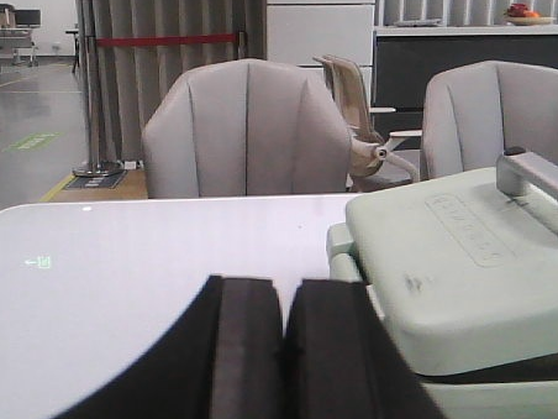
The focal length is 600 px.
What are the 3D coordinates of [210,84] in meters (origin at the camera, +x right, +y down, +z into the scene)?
(-0.168, -0.306, 1.474)

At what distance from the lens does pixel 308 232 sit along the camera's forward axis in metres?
0.789

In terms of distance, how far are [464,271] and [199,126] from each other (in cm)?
112.9

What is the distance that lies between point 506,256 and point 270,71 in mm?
1158

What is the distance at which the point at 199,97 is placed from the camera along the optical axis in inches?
57.60

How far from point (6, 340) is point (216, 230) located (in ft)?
1.028

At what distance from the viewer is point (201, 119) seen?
1.464 m

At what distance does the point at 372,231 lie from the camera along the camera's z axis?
0.504 metres

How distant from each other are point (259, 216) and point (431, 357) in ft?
1.676

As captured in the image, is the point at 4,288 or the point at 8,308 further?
the point at 4,288

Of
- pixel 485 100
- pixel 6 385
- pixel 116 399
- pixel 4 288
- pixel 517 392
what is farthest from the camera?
pixel 485 100

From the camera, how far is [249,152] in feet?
4.952

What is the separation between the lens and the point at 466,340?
0.360 m

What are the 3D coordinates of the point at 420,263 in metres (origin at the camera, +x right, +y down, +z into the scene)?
(0.100, 0.038, 0.431)

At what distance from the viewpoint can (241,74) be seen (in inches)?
59.16

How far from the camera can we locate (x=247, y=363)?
9.0 centimetres

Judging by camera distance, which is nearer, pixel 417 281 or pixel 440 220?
pixel 417 281

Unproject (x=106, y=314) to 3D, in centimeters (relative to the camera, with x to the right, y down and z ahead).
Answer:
(-16.5, 10.0, 59.0)

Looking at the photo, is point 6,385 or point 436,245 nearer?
point 436,245

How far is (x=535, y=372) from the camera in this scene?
0.379 meters

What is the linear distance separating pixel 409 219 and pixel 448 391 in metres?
0.171

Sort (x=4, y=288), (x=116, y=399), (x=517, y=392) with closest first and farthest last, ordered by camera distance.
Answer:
(x=116, y=399) → (x=517, y=392) → (x=4, y=288)

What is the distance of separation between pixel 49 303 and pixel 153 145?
809 millimetres
